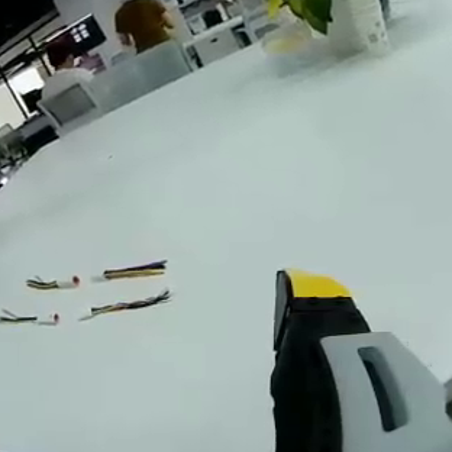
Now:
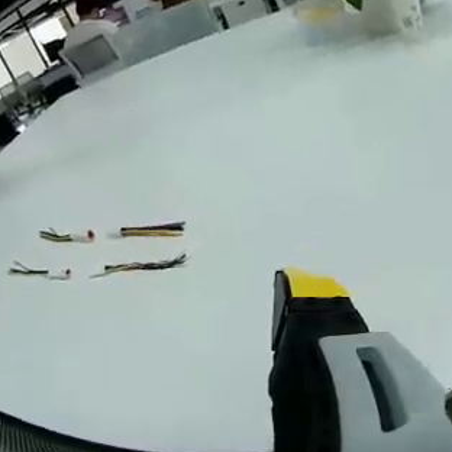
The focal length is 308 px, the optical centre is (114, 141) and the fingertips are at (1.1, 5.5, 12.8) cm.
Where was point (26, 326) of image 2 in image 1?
[18, 371]
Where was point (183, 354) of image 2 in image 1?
[173, 384]
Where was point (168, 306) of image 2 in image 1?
[156, 341]
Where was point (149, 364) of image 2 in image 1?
[142, 396]
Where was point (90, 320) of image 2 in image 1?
[80, 361]
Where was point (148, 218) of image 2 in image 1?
[130, 260]
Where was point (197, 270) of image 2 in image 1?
[182, 305]
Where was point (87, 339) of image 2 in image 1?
[79, 379]
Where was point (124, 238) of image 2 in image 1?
[108, 281]
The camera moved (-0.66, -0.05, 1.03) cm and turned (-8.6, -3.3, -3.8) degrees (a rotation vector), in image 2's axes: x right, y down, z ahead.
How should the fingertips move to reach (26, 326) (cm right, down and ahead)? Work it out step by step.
In image 1: (18, 371)
Lens distortion: too large to triangulate
Depth by eye ≈ 23.9 cm
Right of the camera ≈ -8.1 cm
Down from the camera ≈ 17.2 cm
From the fingertips = (right, down, depth) - fingertips = (-8.1, 17.2, 23.9) - (1.1, 5.5, 12.8) = (-9.2, 11.7, 11.1) cm
Between the fingers? no
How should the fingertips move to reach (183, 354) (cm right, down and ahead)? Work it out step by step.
In image 1: (173, 384)
Lens distortion: too large to triangulate
Depth by eye ≈ 16.1 cm
Right of the camera ≈ 4.4 cm
Down from the camera ≈ 13.8 cm
From the fingertips = (right, down, depth) - fingertips = (4.4, 13.8, 16.1) - (1.1, 5.5, 12.8) = (3.3, 8.3, 3.3) cm
Between the fingers? no
